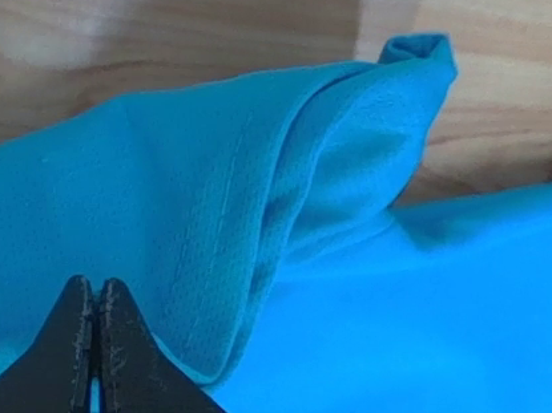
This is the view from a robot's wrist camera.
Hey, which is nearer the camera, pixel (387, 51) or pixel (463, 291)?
pixel (387, 51)

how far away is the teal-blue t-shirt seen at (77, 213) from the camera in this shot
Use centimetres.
18.1 centimetres

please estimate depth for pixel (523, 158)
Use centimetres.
24.2 centimetres

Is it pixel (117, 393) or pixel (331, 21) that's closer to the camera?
pixel (117, 393)

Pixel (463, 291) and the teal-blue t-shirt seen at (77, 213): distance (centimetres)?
11.6 centimetres

